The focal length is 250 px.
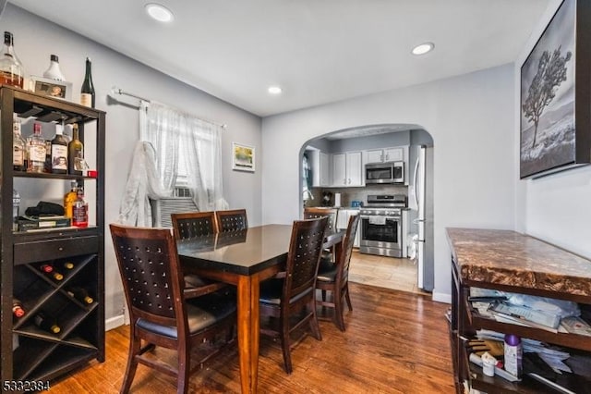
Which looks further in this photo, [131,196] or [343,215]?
[343,215]

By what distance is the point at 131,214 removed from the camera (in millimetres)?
2365

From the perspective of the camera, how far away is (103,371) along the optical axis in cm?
167

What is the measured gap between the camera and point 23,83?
158 cm

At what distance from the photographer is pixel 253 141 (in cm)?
409

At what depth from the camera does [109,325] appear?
7.26ft

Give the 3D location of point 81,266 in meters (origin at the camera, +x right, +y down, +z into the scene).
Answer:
(-1.45, 0.47, 1.70)

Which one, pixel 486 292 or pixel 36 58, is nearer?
pixel 486 292

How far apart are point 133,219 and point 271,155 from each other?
2310 millimetres

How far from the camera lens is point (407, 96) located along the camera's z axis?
3.06 metres

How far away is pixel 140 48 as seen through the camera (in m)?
2.27

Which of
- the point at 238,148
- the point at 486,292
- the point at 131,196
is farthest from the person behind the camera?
the point at 238,148

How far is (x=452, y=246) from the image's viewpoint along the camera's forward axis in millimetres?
1516

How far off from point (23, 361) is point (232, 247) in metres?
1.38

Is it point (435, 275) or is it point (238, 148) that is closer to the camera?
point (435, 275)

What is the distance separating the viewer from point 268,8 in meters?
1.78

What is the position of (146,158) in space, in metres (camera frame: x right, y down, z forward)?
(-1.47, -0.38, 2.46)

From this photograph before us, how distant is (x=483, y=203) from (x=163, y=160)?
342cm

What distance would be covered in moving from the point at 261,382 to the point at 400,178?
4446 millimetres

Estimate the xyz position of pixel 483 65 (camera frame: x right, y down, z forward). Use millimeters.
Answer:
(1913, -1339, 2547)

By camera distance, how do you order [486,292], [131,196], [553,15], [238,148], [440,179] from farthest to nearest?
[238,148] > [440,179] > [131,196] > [553,15] > [486,292]

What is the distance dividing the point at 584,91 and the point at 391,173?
13.0 feet

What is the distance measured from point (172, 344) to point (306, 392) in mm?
827
